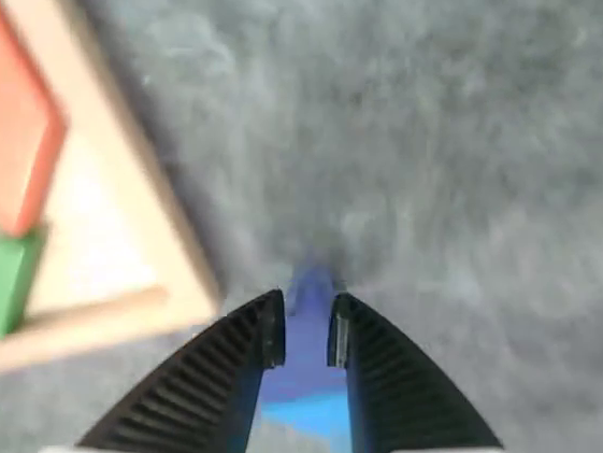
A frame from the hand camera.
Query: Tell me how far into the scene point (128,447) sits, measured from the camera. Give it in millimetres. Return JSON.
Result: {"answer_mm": 78}
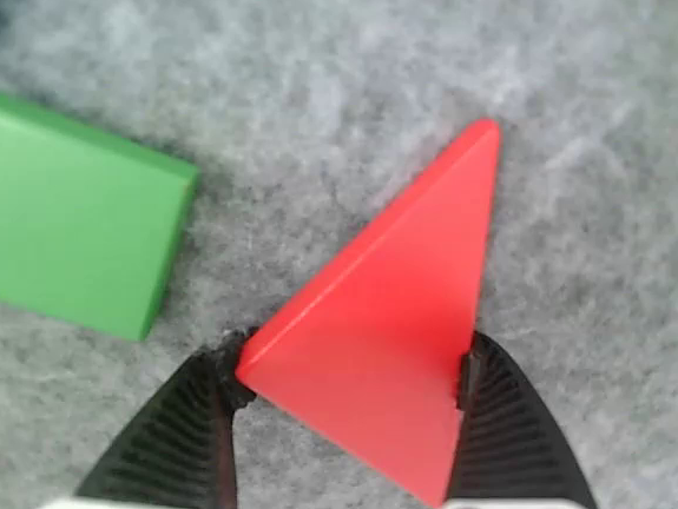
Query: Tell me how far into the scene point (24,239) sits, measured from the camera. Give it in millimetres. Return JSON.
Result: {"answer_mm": 93}
